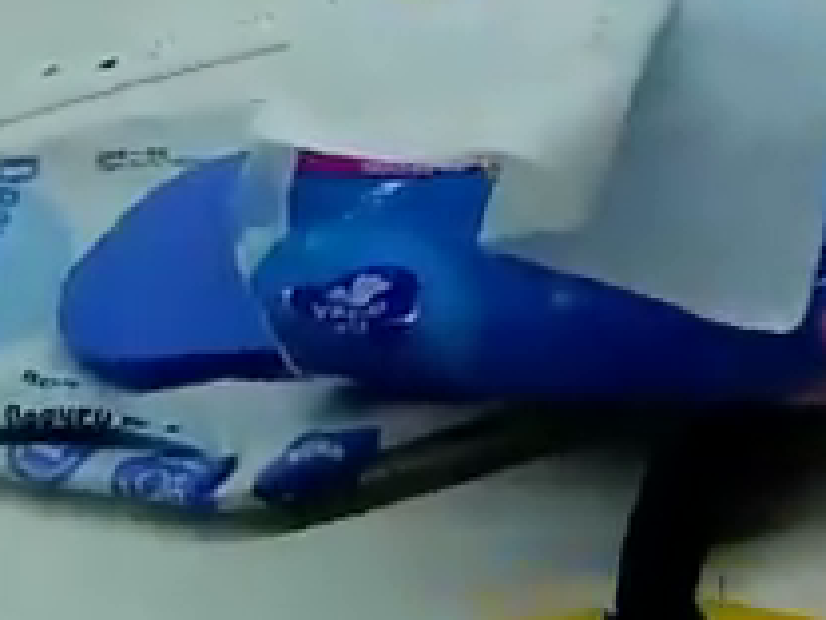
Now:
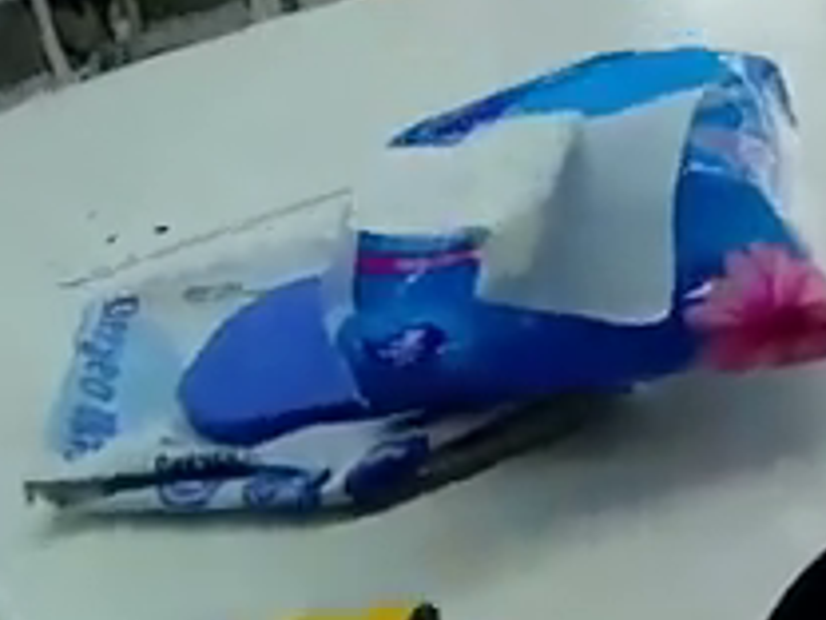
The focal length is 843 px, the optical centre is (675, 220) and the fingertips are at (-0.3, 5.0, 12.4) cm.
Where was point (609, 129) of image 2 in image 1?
out of view
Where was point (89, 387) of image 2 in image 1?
out of view
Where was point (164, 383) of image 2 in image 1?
[46, 286]
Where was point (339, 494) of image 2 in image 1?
[245, 498]
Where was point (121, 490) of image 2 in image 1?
out of view
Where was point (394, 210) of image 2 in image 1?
[370, 79]
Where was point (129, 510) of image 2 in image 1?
out of view
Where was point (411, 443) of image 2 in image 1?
[354, 437]
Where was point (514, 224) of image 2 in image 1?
[561, 129]
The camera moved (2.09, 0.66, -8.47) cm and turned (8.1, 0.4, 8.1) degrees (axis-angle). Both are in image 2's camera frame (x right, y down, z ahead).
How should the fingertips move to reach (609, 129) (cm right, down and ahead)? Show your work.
Match in image 1: out of view, so can't triangulate
Depth by eye ≈ 22.3 cm
Right of the camera = (x - centre x) · depth / focal length = (609 - 675) · 22.3 / 843 = -1.7 cm
Down from the camera = (y - centre y) · depth / focal length = (129 - 220) · 22.3 / 843 = -2.4 cm
From the fingertips = (right, down, depth) - fingertips = (-1.7, -2.4, 22.3) - (-0.3, 5.0, 12.4) = (-1.4, -7.4, 9.9) cm
Would closing now pinch that exact spot? no
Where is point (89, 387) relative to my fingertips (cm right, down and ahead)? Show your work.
Match in image 1: out of view, so can't triangulate
Depth by eye ≈ 23.6 cm
Right of the camera ≈ -20.3 cm
Down from the camera ≈ 5.8 cm
From the fingertips = (right, down, depth) - fingertips = (-20.3, 5.8, 23.6) - (-0.3, 5.0, 12.4) = (-20.0, 0.8, 11.2) cm
Would closing now pinch that exact spot? no
